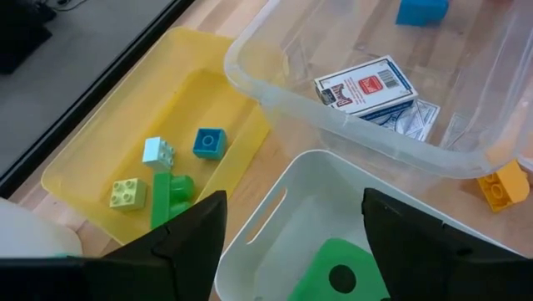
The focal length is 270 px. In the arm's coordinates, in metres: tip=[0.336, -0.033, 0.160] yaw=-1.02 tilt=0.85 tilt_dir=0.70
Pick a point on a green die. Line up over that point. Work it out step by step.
Green die: at (342, 272)
Spot straight below the gripper: (310, 255)
Gap right in the picture: about 0.022 m
Gap up in the picture: about -0.021 m
Picture right, in the arm's axes = (cos(yaw), sin(yaw)) = (cos(-1.02), sin(-1.02)) = (0.523, -0.852)
Picture up, in the arm's axes = (-sin(yaw), cos(yaw)) = (0.852, 0.523)
Move = gap right * picture right + gap up * picture up = 0.022 * (0.523, -0.852) + (-0.021) * (0.852, 0.523) = (-0.006, -0.030) m
Target = tip + move = (0.336, -0.033) + (-0.006, -0.030) = (0.330, -0.063) m
Distance to move = sqrt((-0.006)^2 + (-0.030)^2) = 0.031 m
Lined up before the move (within 0.02 m)? 0.031 >= 0.02, so no
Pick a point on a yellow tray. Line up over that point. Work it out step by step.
Yellow tray: at (101, 151)
Spot straight below the gripper: (310, 255)
Gap right in the picture: about -0.255 m
Gap up in the picture: about 0.127 m
Picture right, in the arm's axes = (cos(yaw), sin(yaw)) = (cos(-1.02), sin(-1.02)) = (0.523, -0.852)
Picture up, in the arm's axes = (-sin(yaw), cos(yaw)) = (0.852, 0.523)
Move = gap right * picture right + gap up * picture up = -0.255 * (0.523, -0.852) + 0.127 * (0.852, 0.523) = (-0.025, 0.284) m
Target = tip + move = (0.336, -0.033) + (-0.025, 0.284) = (0.311, 0.251) m
Distance to move = sqrt((-0.025)^2 + 0.284^2) = 0.285 m
Lined up before the move (within 0.02 m)? 0.285 >= 0.02, so no
